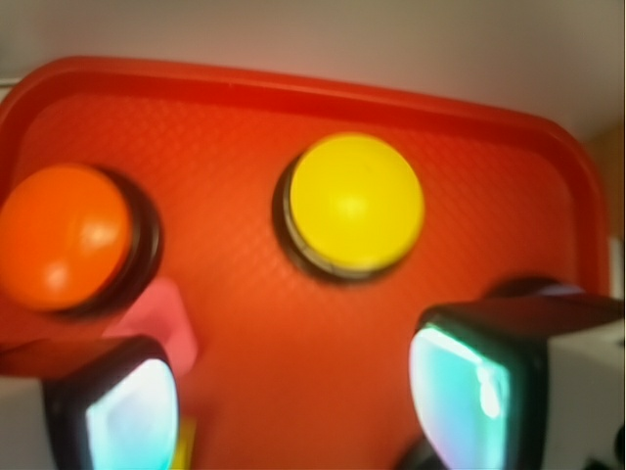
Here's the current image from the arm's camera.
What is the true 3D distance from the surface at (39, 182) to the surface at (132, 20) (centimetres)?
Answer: 10.3 centimetres
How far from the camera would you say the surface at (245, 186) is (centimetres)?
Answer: 19.9 centimetres
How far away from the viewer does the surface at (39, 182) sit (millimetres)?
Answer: 155 millimetres
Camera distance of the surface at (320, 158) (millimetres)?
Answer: 168 millimetres
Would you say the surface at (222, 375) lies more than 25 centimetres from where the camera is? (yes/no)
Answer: No
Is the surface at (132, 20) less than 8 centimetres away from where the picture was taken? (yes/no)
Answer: No
